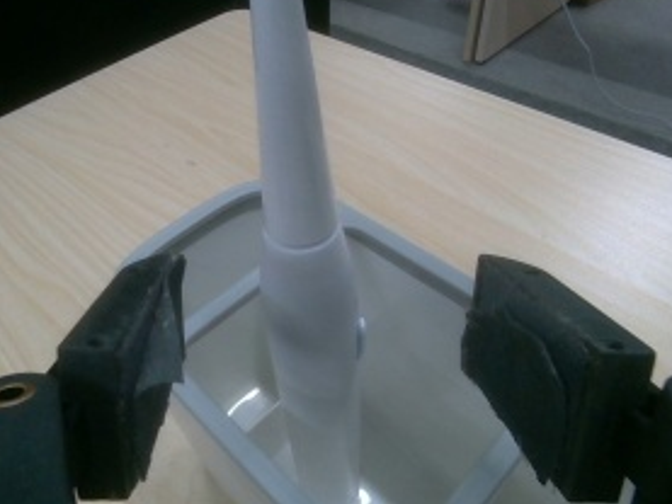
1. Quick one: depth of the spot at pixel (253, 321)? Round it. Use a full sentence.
The camera sees the spot at pixel (253, 321) at a depth of 0.15 m.
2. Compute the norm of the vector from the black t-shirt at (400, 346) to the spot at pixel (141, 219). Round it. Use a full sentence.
This photo doesn't show any black t-shirt.
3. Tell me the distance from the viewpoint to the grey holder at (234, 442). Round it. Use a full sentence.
The distance from the camera to the grey holder at (234, 442) comes out to 0.12 m.
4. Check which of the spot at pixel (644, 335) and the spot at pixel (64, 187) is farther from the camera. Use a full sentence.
Comparing the spot at pixel (64, 187) and the spot at pixel (644, 335), the more distant object is the spot at pixel (64, 187).
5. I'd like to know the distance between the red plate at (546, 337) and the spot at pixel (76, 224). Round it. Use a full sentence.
There isn't a red plate in this view.
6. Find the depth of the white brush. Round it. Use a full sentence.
From where the picture was taken, the white brush is about 0.11 m away.
